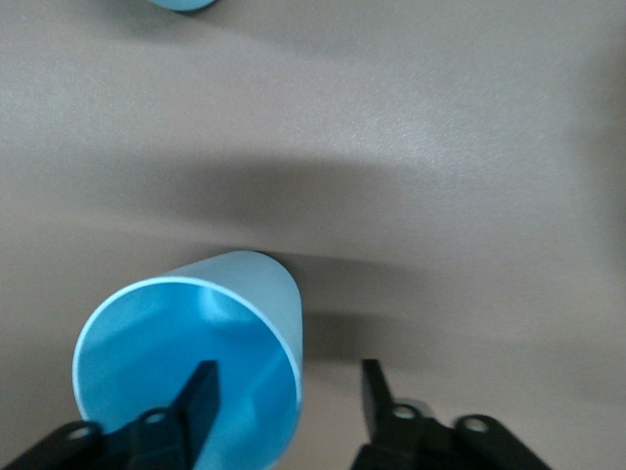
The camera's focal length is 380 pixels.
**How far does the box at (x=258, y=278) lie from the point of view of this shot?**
I can't find the box in this picture.

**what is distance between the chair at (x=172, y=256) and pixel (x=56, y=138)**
I don't see the chair anywhere in the frame.

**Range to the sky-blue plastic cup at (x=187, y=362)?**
~18.1 centimetres

